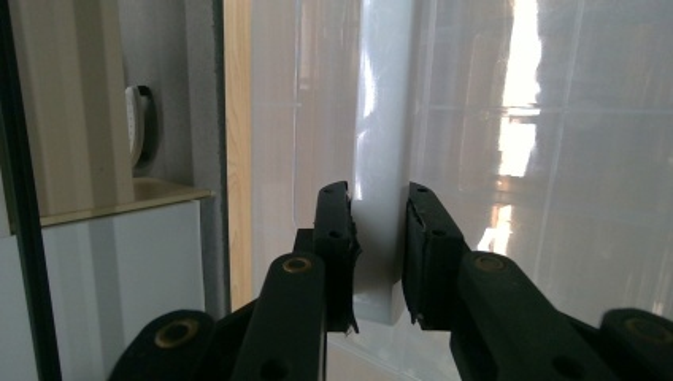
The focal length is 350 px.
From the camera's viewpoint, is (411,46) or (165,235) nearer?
(411,46)

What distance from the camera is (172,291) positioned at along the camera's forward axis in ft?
4.670

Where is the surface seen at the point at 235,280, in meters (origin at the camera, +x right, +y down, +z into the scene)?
(-0.148, 0.132, 0.503)

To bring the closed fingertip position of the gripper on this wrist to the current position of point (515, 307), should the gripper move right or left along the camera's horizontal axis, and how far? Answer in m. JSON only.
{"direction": "right", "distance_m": 0.022}

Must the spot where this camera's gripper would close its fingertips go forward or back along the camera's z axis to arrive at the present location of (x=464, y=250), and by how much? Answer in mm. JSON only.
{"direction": "back", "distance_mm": 34}

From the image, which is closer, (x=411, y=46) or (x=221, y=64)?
(x=411, y=46)

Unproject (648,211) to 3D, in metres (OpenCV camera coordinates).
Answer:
(0.202, 0.015, 0.222)

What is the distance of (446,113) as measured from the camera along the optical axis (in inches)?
11.30

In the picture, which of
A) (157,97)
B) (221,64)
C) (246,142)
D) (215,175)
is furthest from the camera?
(157,97)

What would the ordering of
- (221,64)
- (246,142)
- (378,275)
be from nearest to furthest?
(378,275) → (246,142) → (221,64)

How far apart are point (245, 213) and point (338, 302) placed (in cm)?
40.4

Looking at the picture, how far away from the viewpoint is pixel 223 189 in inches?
58.26

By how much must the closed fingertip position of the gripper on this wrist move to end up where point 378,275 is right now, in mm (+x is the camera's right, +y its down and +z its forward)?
(2, 17, -15)

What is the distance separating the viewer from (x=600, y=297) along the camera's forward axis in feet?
0.800

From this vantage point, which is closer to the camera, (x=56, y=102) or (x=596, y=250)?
(x=596, y=250)

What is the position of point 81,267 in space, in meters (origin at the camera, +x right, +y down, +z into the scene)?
(-0.862, 0.263, 1.152)

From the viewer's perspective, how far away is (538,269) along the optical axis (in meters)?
0.264

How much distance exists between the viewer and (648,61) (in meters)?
0.213

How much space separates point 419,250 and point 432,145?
0.230 meters

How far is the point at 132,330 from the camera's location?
4.307 ft

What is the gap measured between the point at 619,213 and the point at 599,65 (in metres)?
0.100

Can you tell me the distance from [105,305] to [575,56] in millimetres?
1491

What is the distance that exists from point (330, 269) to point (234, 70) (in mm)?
421

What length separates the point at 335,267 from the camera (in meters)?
0.082

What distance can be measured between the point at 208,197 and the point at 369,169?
1518mm

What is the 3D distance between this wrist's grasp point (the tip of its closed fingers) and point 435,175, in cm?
20.4

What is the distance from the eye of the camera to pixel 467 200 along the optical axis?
0.943 ft
